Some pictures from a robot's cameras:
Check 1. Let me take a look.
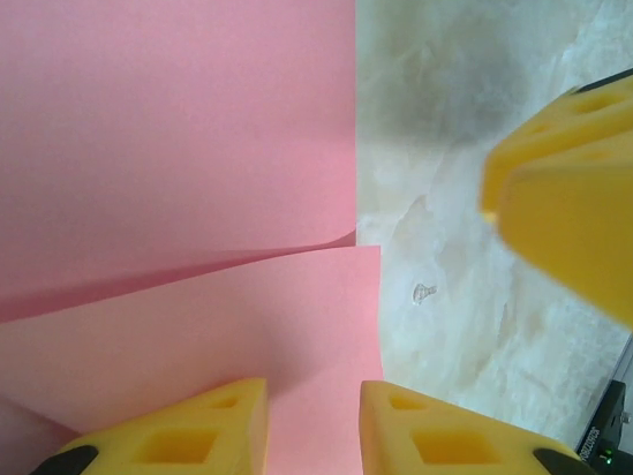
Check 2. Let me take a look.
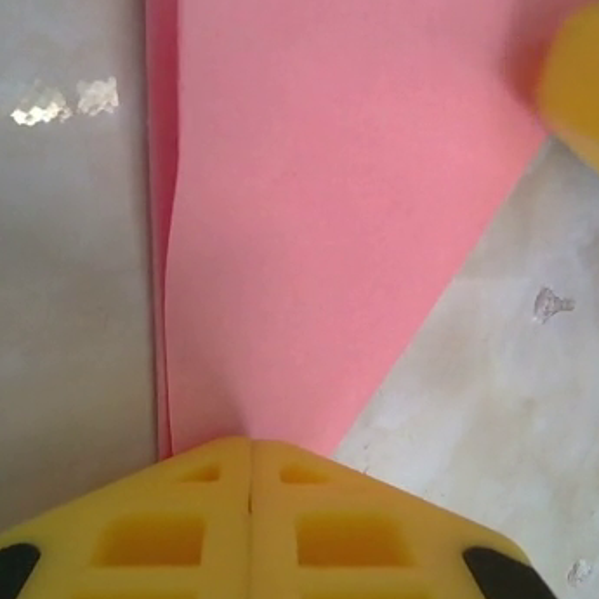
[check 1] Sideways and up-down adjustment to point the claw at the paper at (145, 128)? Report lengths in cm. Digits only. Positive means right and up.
[-2.8, +5.5]
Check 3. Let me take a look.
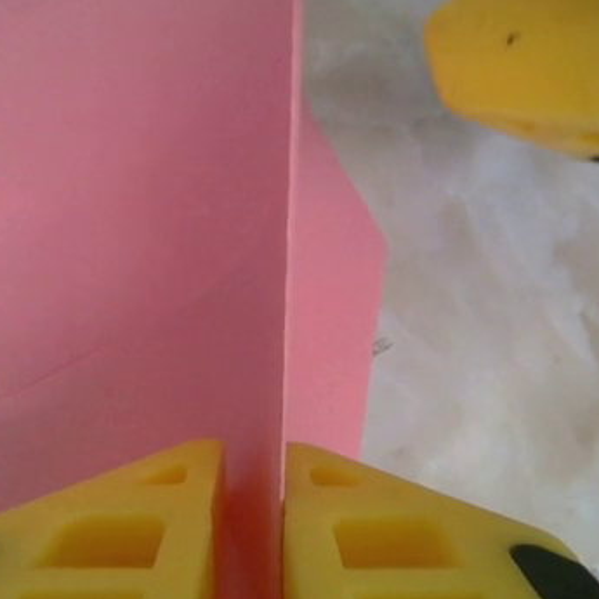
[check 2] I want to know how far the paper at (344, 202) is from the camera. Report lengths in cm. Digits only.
9.4
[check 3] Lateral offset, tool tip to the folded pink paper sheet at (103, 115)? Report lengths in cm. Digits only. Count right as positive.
-2.9
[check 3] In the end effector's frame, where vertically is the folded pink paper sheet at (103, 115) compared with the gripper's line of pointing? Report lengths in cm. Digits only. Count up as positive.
+3.3
